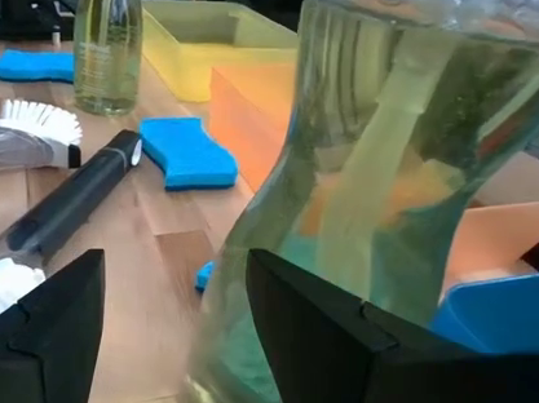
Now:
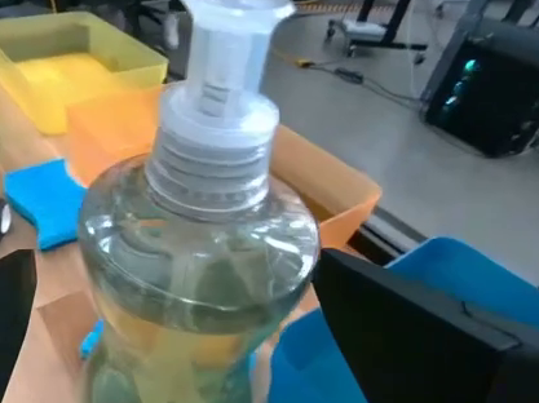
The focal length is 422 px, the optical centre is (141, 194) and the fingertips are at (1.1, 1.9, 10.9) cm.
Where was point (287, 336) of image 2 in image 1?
[459, 295]
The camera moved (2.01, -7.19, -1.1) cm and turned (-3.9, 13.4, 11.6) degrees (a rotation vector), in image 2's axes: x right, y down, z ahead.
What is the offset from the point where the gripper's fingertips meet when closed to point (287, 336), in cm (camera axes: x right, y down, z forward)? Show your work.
Match in image 1: (459, 295)
Lens distortion: small
With the camera's turn undone = (459, 295) rotated by (3.9, -13.4, -11.6) degrees = (333, 207)
Shift in y = 207 − 336 = -129 px
Pixels from centre = 207 − 194 = 13 px
Depth = (focal length × move down − pixels from centre × move ahead) / shift = (422 × (-7.19) − 13 × (-1.1)) / (-129) = (-3034.18 − (-14.3)) / (-129) = -3019.88 / (-129) = 23.4 cm
Right of the camera = (x − centre x) × depth / focal length = (287 − 141) × 23.4 / 422 = 8.1 cm
Down from the camera = (y − centre y) × depth / focal length = (336 − 194) × 23.4 / 422 = 7.9 cm
Offset = (right, down, depth) − fingertips = (8.1, 7.9, 23.4) − (1.1, 1.9, 10.9) = (7.0, 6.0, 12.5) cm
Between the fingers? no
